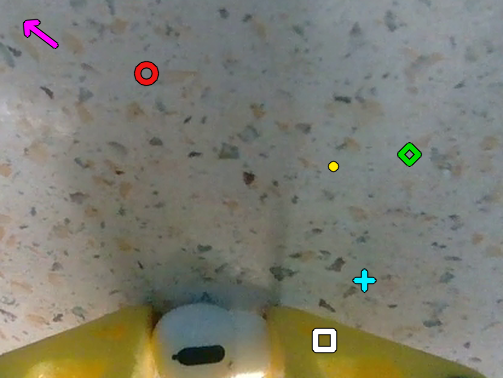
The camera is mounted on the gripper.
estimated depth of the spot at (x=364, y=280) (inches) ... 3.5
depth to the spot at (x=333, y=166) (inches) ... 3.0
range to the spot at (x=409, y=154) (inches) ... 3.0
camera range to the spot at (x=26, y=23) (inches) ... 2.4
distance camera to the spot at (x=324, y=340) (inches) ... 3.1
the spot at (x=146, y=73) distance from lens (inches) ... 2.6
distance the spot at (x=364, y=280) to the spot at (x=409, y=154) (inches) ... 1.0
